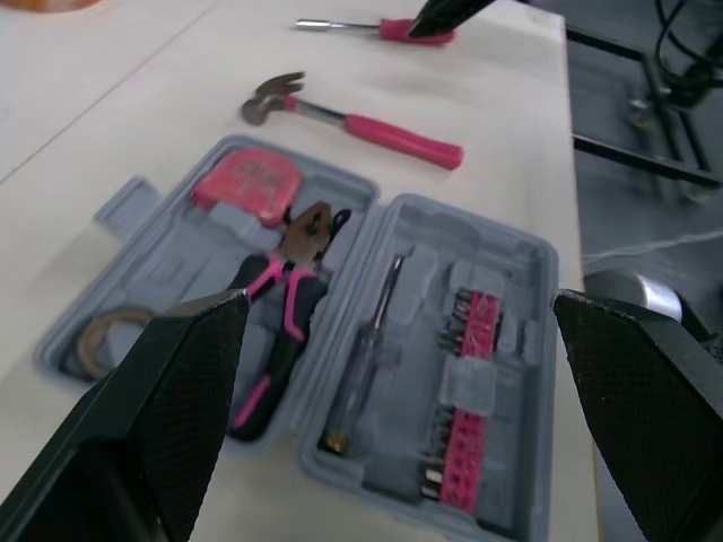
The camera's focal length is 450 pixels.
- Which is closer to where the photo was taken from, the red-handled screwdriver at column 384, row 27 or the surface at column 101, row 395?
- The surface at column 101, row 395.
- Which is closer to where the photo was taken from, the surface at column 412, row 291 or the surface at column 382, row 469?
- The surface at column 382, row 469.
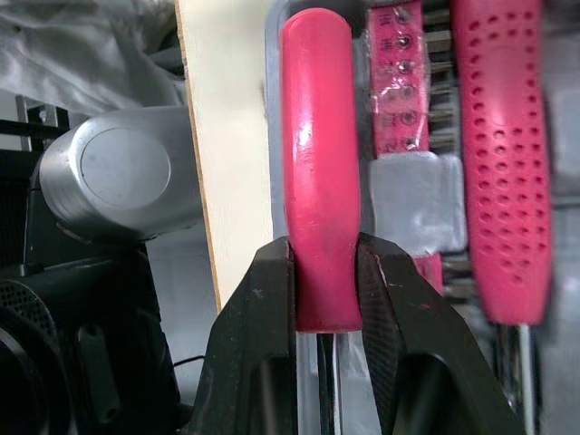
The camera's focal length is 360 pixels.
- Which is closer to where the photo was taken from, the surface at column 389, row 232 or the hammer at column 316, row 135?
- The hammer at column 316, row 135.
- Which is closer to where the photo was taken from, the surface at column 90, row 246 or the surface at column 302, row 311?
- The surface at column 302, row 311.
